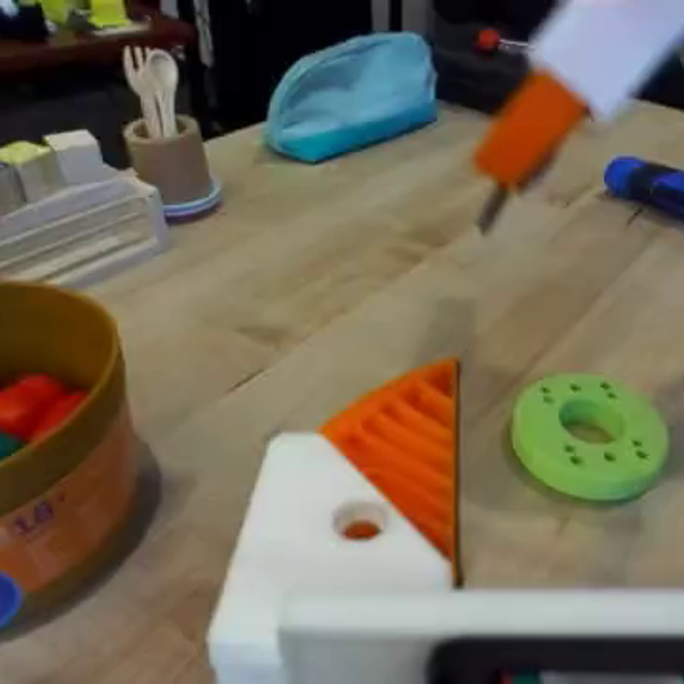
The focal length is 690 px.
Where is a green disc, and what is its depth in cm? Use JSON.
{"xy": [589, 430], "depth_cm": 40.8}
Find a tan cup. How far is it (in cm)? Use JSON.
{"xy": [168, 158], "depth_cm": 55.3}
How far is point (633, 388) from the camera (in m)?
0.45
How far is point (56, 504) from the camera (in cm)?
26.7
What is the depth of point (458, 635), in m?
0.12
